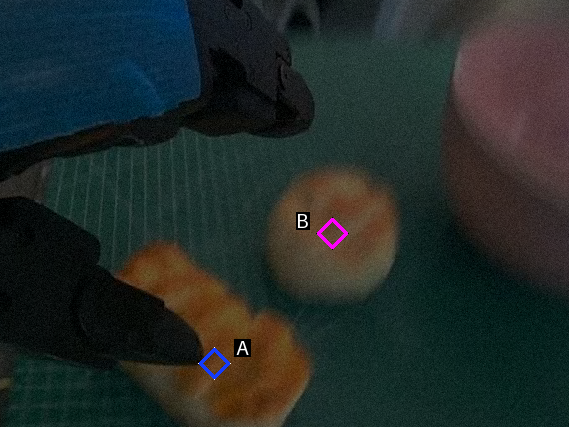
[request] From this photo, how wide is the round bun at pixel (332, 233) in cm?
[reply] 7.4 cm.
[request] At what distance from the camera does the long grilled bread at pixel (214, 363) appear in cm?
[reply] 19.9 cm.
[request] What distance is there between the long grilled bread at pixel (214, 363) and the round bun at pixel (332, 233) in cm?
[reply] 10.6 cm.
